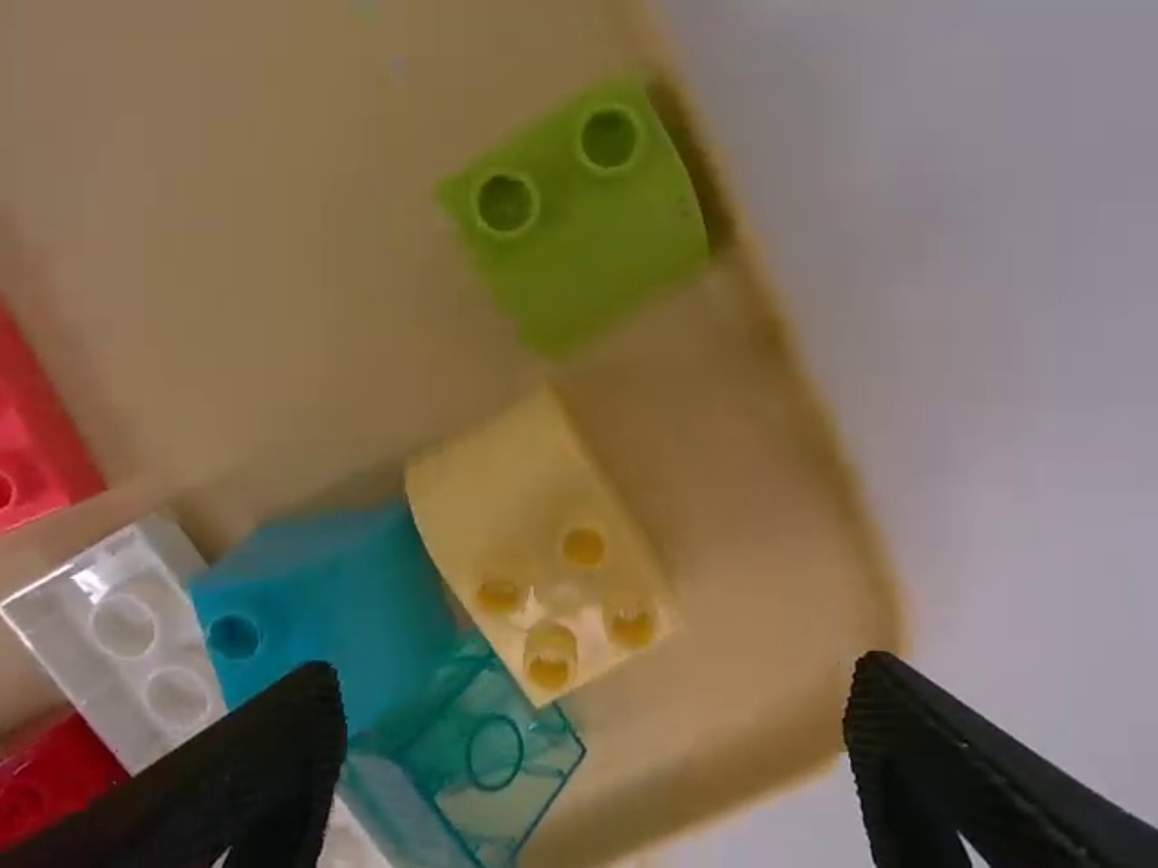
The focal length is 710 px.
Tip to tip, the pale yellow block measures about 5.0 cm.
The true width of the pale yellow block is 3.3 cm.
From the look of it, the pale yellow block is 12.2 cm from the camera.
